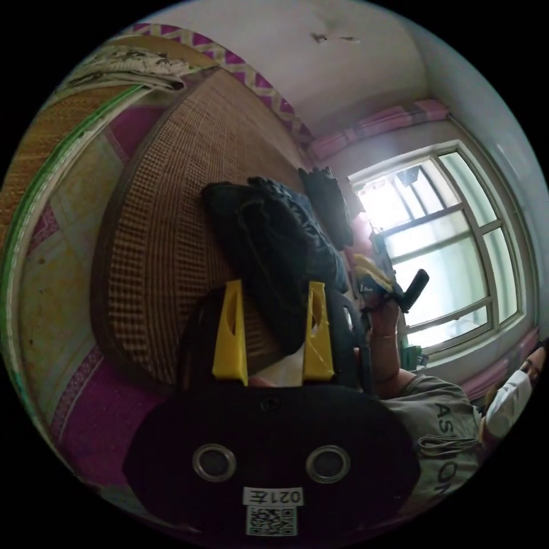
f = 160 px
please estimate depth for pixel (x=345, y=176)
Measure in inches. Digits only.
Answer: 53.7
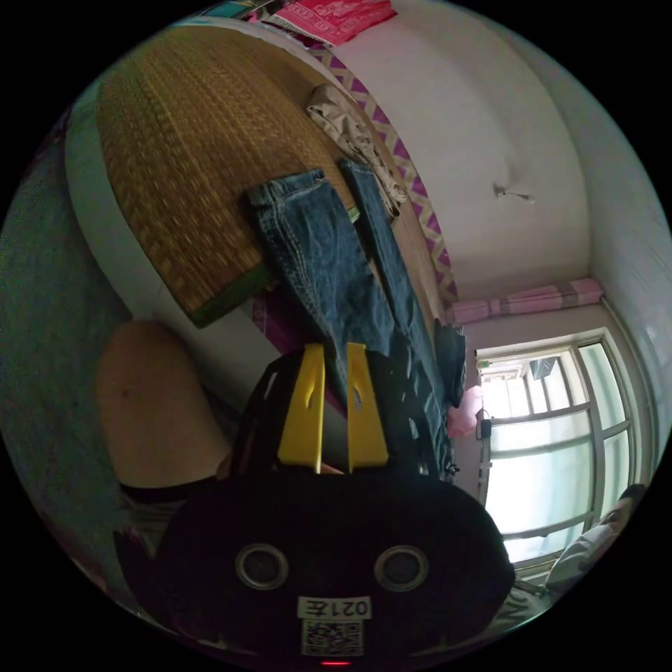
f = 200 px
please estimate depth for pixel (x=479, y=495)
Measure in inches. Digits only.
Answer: 38.6
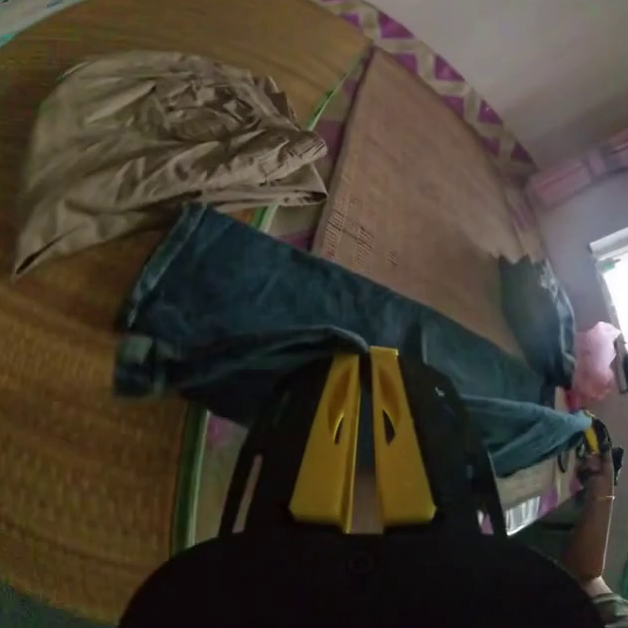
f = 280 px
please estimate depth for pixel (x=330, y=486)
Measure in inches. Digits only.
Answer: 2.5
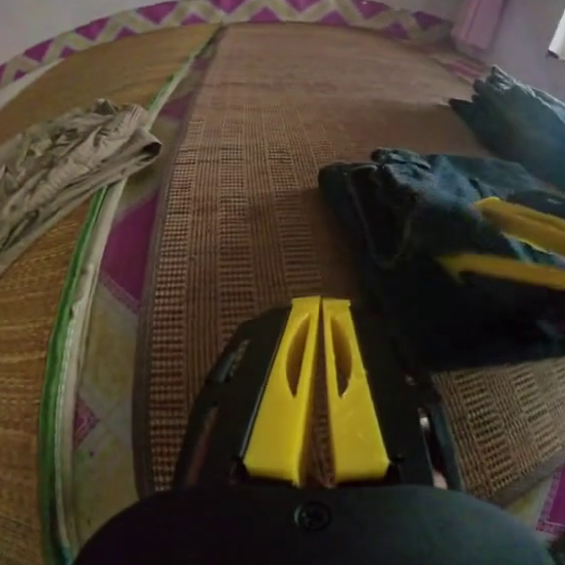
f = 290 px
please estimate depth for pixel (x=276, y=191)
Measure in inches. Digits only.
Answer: 13.5
